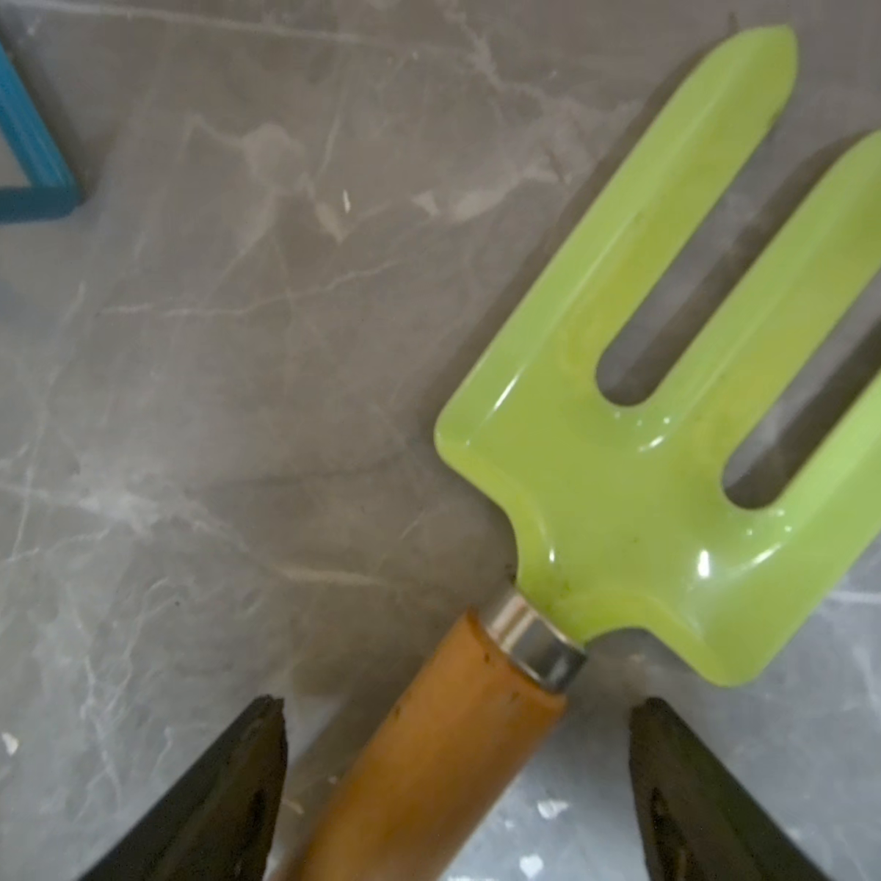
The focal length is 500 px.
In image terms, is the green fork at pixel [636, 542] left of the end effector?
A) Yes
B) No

B) No

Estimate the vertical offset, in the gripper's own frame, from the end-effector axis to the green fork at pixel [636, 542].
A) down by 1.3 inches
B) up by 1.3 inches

B) up by 1.3 inches

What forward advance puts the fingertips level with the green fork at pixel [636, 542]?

0.4 inches.

